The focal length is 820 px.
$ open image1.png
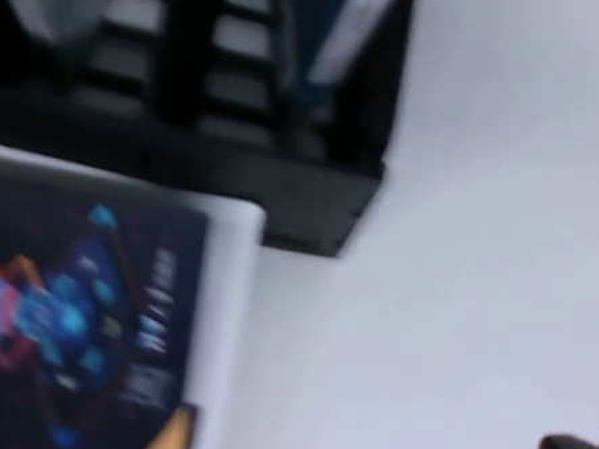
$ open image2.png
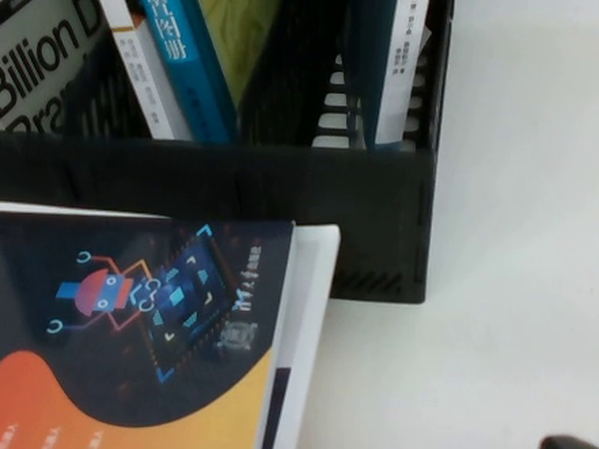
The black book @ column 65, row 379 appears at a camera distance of 30.6cm.
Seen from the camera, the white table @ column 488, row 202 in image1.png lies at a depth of 39.4cm.
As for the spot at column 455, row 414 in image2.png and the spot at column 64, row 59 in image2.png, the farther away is the spot at column 64, row 59 in image2.png.
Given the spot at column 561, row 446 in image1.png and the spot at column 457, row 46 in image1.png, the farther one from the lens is the spot at column 457, row 46 in image1.png.
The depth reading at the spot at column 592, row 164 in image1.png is 40.9cm.
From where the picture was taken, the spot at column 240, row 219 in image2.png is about 38.5cm away.
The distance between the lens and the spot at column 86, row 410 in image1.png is 27.5cm.
